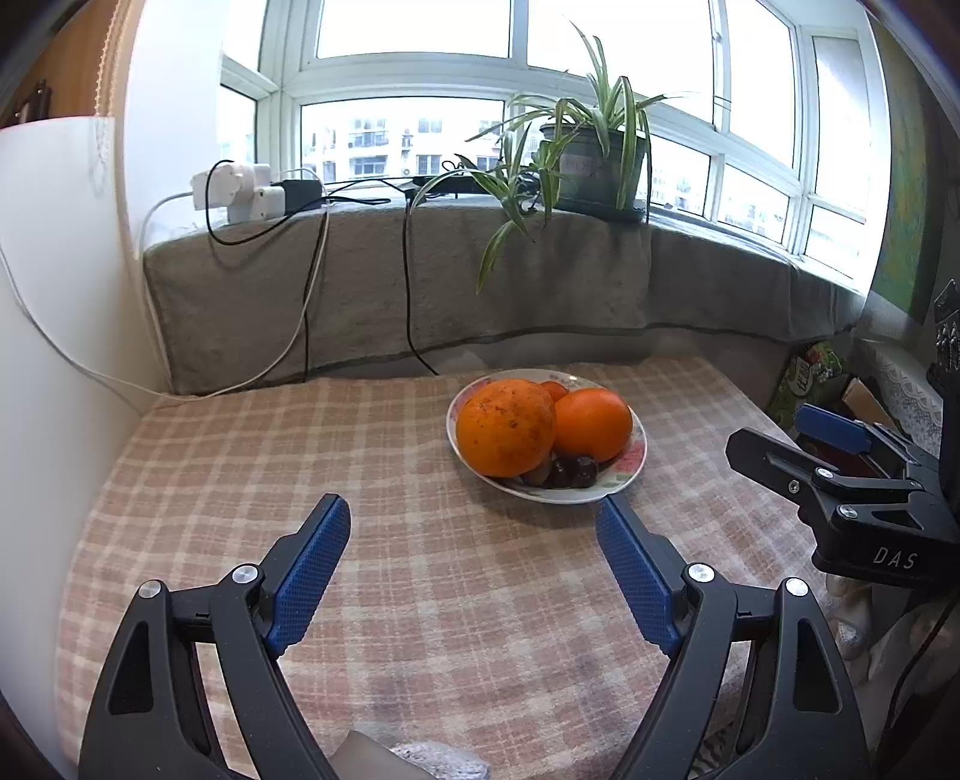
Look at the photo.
Operator: Which one's further back, the plate at (x=621, y=472) or the orange at (x=508, y=423)?
Robot: the plate
Operator: Tell me the width of the orange at (x=508, y=423) in the real world. Give it in inches.
Robot: around 2.6 inches
